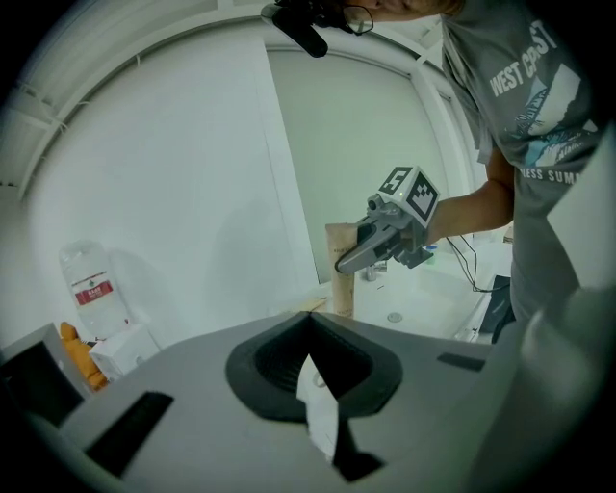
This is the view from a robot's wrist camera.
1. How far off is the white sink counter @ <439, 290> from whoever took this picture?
559 millimetres
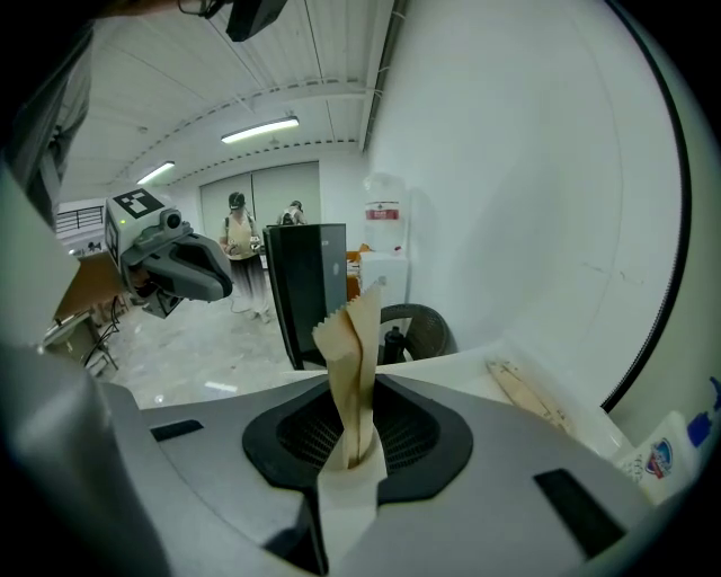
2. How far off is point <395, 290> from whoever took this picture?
1052 millimetres
